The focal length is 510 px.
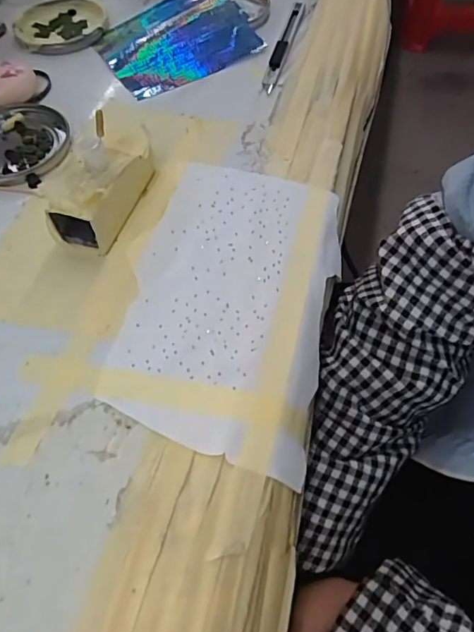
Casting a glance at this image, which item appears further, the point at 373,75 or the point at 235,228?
the point at 373,75

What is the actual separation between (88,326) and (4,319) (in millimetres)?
49

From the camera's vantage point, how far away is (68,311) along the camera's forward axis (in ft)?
0.953

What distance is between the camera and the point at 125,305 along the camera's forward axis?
0.287 metres

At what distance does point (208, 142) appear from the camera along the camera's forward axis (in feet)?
1.174

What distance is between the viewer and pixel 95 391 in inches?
10.30

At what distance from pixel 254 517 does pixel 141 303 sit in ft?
0.421

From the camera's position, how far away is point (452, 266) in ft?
0.950

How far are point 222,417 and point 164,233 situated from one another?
0.416 feet

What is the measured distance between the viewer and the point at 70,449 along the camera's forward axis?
248mm

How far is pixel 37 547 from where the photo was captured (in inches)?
8.95

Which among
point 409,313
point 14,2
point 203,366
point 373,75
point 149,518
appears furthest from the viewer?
point 14,2

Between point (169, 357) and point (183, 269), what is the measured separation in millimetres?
58

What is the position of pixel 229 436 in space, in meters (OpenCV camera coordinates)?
(-0.003, 0.055, 0.240)

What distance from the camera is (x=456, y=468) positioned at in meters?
0.302

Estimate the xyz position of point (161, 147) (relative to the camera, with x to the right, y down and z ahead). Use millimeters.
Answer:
(-53, -119, 352)

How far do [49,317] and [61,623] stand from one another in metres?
0.147

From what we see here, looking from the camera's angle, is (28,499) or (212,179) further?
(212,179)

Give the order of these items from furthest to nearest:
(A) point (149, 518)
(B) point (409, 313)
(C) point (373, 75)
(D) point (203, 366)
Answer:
(C) point (373, 75), (B) point (409, 313), (D) point (203, 366), (A) point (149, 518)

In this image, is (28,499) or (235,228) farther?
(235,228)

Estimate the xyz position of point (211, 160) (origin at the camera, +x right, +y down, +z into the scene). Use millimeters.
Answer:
(-17, -108, 347)

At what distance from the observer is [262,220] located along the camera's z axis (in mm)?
313

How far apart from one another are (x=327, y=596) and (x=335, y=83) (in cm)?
35.8
